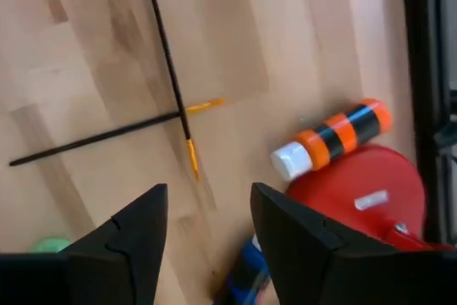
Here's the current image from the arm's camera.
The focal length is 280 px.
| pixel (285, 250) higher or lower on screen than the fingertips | lower |
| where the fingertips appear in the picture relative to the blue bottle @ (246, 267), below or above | above |
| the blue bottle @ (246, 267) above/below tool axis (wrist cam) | down: 122 mm |
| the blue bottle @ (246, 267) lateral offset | right: 38 mm |
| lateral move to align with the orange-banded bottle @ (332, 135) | right: 103 mm |
